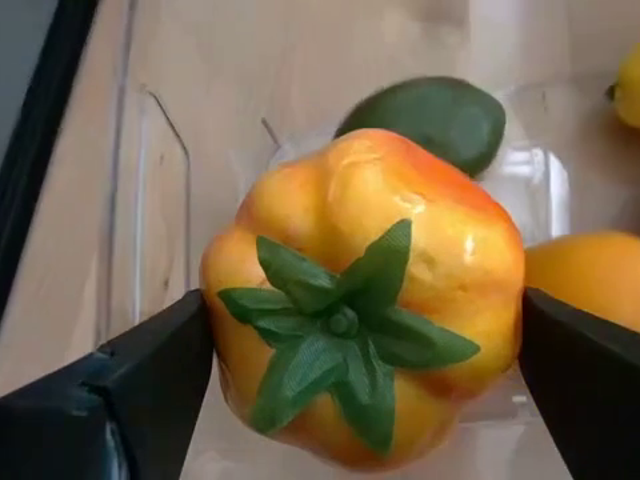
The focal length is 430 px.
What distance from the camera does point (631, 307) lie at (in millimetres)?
128

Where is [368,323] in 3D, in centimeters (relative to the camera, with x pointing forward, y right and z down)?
(9.0, 1.0, 1.7)

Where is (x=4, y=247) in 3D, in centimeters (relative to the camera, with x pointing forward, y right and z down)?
(23.8, -17.5, 0.4)

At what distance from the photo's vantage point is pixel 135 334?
8.0 cm

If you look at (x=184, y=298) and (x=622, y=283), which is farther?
(x=622, y=283)

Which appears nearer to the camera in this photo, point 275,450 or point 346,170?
point 346,170

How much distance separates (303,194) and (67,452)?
0.206 ft

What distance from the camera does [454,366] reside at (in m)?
0.09

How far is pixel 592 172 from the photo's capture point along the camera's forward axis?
192 mm

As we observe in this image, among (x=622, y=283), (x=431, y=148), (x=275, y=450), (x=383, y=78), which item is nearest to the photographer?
(x=622, y=283)

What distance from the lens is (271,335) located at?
92 millimetres

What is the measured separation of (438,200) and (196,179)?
16.4cm

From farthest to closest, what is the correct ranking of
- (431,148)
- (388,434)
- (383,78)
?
(383,78) > (431,148) > (388,434)

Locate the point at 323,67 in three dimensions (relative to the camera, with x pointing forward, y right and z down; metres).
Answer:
(0.233, 0.002, -0.093)

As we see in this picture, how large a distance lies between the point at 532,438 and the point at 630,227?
0.318 feet

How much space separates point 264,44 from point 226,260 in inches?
7.37

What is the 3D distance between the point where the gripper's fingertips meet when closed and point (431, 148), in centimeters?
8.0

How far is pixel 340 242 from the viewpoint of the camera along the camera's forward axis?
0.296ft

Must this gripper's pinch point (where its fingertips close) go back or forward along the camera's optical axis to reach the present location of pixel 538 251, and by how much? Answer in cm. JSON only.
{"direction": "forward", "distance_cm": 4.2}

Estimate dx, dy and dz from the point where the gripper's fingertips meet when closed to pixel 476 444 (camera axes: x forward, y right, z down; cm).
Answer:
(6.2, 5.2, 6.2)

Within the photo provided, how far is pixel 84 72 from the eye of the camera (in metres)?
0.26

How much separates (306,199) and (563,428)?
7.0 centimetres

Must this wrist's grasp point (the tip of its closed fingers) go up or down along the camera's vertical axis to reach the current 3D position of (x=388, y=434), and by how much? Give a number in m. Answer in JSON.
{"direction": "down", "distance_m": 0.020}

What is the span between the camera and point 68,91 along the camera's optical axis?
0.26m

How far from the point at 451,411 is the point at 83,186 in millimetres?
227

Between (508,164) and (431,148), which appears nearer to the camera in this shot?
(431,148)

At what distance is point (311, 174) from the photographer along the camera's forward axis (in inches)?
3.87
